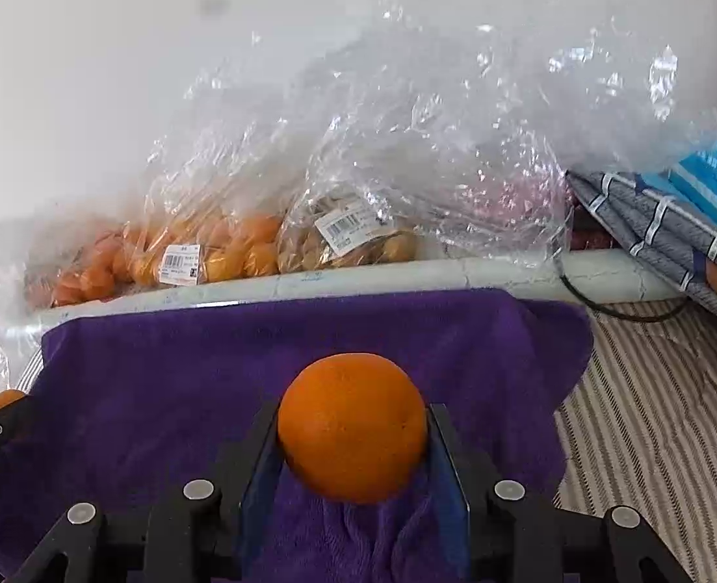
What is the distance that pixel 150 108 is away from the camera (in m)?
0.34

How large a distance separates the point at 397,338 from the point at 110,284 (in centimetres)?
30.7

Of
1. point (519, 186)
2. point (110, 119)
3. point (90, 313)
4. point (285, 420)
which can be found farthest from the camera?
point (110, 119)

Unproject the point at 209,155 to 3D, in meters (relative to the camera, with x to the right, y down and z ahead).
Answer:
(-0.138, -0.128, 0.341)

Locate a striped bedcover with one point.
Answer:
(703, 455)

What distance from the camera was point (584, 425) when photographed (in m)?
0.18

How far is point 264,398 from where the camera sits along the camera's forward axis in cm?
22.1

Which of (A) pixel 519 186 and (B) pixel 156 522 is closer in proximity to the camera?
(B) pixel 156 522

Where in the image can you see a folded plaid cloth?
(703, 259)

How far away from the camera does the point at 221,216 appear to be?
1.119 ft

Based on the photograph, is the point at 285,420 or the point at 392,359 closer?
the point at 285,420

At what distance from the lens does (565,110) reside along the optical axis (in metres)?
0.18

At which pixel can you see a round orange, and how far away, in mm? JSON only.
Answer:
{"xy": [352, 435], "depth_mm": 94}

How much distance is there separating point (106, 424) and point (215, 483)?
210 millimetres

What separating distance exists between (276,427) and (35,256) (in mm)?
367

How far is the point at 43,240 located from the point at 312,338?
1.020 feet

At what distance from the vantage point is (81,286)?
0.34m

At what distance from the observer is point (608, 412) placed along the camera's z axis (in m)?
0.18

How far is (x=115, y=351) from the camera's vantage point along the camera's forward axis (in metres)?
0.26

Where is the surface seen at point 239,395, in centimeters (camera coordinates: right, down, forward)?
(-7.1, 6.1, 22.6)
